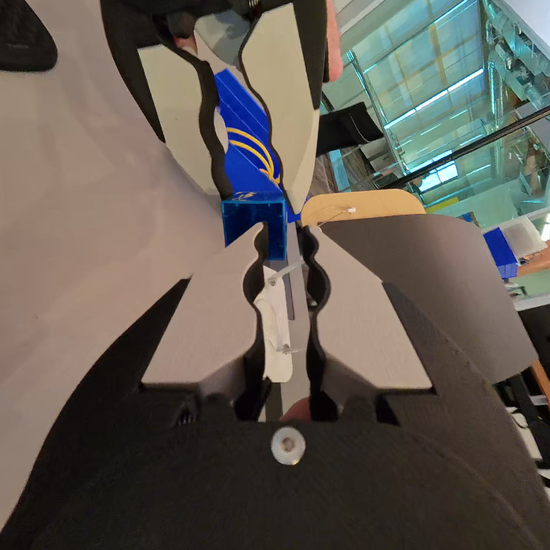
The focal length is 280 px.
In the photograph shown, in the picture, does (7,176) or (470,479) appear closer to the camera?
(470,479)

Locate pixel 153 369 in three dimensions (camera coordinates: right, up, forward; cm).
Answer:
(-2.9, -2.2, 7.0)

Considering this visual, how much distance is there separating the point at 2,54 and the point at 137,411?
1.485 ft

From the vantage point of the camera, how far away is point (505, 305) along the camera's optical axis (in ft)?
1.737

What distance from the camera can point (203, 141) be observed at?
0.455ft

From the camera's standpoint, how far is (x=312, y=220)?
0.455m

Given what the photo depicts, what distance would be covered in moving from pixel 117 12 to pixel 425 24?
6007 millimetres

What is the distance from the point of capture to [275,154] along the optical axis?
0.138m

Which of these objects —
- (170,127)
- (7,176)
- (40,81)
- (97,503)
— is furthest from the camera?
(40,81)

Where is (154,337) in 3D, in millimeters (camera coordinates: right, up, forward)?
(-32, -16, 77)

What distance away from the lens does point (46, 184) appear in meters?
0.316

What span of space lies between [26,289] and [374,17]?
5.619 m

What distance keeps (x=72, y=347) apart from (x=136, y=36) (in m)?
0.285

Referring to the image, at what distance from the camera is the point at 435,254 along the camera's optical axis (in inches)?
18.62

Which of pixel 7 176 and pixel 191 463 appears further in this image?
pixel 7 176

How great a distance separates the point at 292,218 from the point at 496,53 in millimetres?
5909

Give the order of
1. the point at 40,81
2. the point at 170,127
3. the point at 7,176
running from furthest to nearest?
the point at 40,81 → the point at 7,176 → the point at 170,127

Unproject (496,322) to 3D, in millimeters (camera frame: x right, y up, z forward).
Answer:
(389, -79, 481)

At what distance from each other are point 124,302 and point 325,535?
0.358 m

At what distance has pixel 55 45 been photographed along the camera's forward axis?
1.165 ft

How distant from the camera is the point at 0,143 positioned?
29.2 centimetres

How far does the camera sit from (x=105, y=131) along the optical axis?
394mm

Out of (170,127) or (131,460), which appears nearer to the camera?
(131,460)
